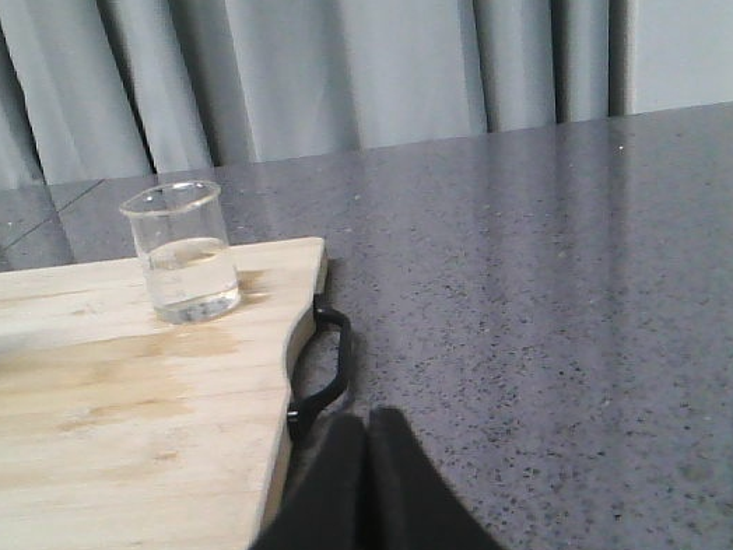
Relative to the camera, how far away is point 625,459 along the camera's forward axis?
239 mm

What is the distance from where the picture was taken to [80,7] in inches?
27.21

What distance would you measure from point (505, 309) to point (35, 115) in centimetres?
60.0

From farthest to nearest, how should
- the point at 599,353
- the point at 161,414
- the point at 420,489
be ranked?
the point at 599,353, the point at 161,414, the point at 420,489

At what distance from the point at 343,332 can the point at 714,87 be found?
560 mm

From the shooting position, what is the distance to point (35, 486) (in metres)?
0.24

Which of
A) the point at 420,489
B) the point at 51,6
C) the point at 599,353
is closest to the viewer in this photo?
the point at 420,489

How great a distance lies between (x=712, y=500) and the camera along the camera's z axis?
0.712ft

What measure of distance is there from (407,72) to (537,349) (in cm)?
46.9

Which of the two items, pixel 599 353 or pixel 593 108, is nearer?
pixel 599 353

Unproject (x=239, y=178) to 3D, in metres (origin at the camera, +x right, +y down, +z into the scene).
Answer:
(-0.127, -0.097, 0.691)

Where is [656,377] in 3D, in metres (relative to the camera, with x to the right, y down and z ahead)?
(0.119, 0.042, 0.282)

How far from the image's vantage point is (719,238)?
0.40 m

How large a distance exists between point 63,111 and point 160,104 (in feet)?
0.33

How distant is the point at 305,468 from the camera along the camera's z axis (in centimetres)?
25.4

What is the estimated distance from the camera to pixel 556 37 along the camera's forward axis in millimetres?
709

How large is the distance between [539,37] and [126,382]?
0.56 metres

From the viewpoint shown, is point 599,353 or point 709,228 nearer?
point 599,353

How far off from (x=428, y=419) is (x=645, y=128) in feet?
1.62

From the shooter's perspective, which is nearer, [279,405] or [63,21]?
[279,405]

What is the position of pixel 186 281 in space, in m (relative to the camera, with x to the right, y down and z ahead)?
(-0.088, 0.003, 0.336)

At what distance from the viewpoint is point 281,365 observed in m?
0.29

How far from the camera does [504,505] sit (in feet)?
0.74
